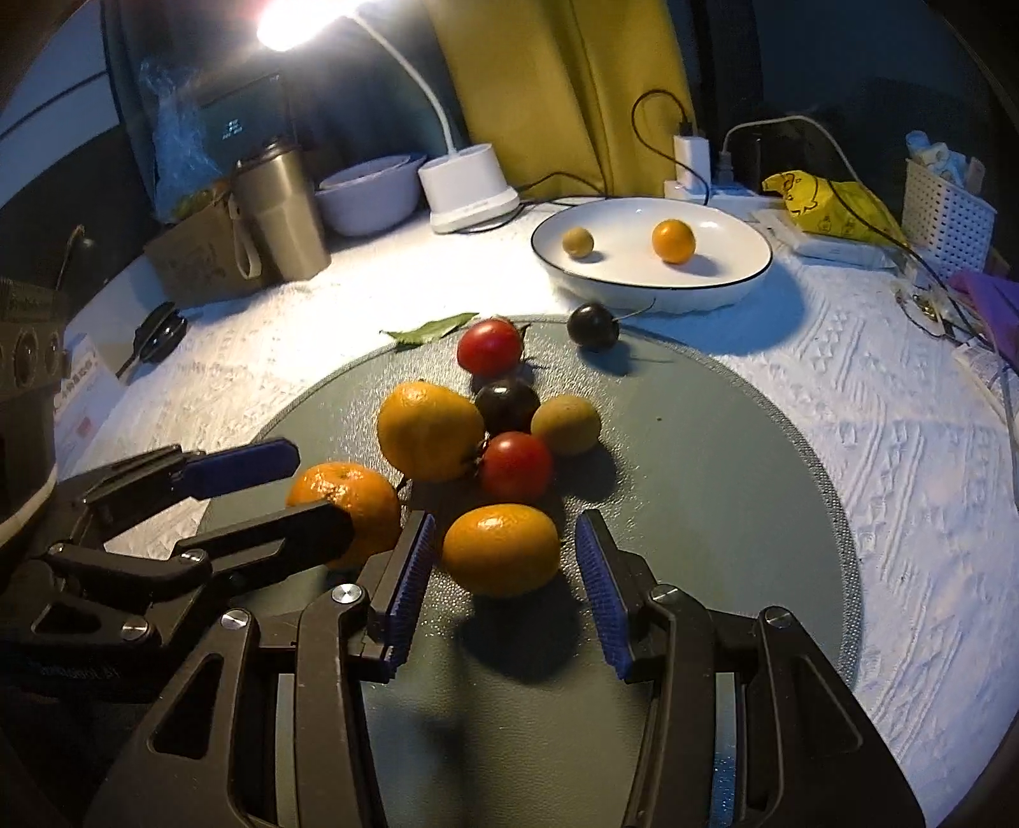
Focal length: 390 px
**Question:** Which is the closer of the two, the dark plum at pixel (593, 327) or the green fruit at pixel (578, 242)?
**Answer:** Looks like the dark plum.

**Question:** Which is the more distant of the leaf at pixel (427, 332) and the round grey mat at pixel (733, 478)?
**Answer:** The leaf is the more distant one.

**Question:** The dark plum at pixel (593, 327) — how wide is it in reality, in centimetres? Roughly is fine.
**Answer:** My estimate is 3 cm.

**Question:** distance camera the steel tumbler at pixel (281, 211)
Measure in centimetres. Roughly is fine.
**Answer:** 32 cm, roughly.

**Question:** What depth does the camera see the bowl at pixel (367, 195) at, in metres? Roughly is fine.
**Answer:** That's 0.37 m.

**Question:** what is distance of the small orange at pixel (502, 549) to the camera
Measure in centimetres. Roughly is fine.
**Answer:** About 11 cm from the camera.

